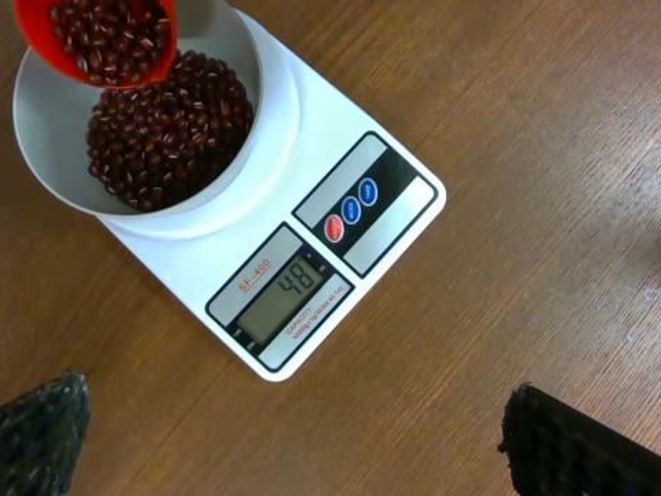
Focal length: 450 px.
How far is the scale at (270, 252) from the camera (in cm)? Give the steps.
True size ≈ 15.1 cm
Edge pixels: (167, 287), (340, 92)
Size in the image = √((340 - 167)² + (287 - 92)²) = 261 px
Distance = focal length × true size / size in the image = 450 × 15.1 / 261 = 26.0 cm
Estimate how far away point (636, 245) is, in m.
0.261
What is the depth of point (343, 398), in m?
0.261
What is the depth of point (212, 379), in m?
0.269
